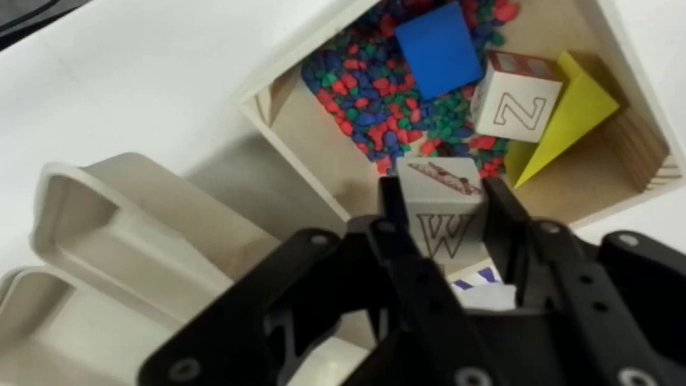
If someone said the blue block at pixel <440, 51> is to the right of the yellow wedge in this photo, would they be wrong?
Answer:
yes
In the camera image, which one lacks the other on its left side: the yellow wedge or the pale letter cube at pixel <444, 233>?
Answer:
the pale letter cube
